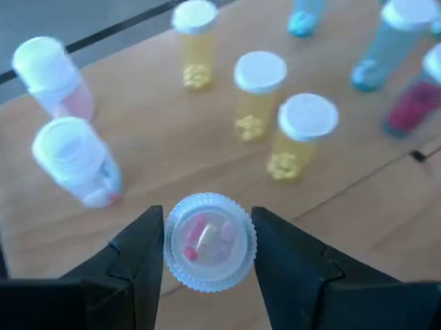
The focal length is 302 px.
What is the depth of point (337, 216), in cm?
33.2
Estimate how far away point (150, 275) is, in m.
0.073
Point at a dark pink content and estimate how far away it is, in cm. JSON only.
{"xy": [435, 88], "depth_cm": 17.2}
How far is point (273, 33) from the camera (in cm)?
25.9
